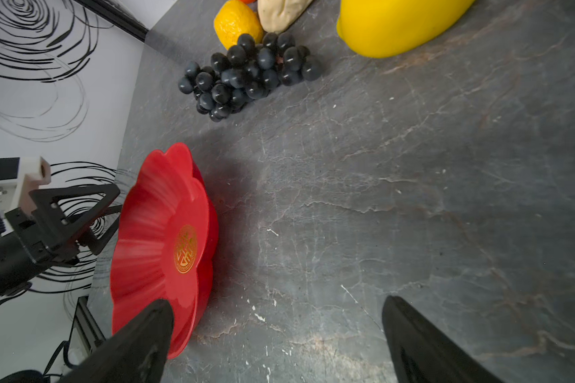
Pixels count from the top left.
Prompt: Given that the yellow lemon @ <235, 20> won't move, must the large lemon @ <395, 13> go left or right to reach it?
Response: left

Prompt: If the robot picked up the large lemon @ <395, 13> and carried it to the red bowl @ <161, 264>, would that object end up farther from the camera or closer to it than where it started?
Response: farther

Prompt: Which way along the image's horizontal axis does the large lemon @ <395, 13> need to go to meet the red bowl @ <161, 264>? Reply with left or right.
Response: left

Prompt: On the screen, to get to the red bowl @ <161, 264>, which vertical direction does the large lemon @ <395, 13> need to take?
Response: down

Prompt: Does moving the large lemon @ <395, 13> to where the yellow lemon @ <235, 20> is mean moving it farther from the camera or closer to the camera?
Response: farther

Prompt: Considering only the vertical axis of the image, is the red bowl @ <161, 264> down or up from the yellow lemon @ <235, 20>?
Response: down

